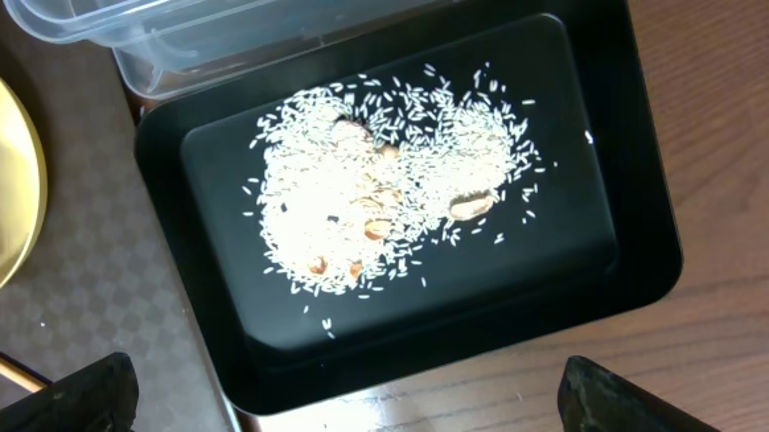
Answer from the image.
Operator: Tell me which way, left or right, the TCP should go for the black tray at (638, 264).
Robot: right
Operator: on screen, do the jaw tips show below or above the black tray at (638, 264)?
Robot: below
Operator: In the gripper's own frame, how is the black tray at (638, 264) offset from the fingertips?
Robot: 7.1 inches right, 2.1 inches down, 6.3 inches forward
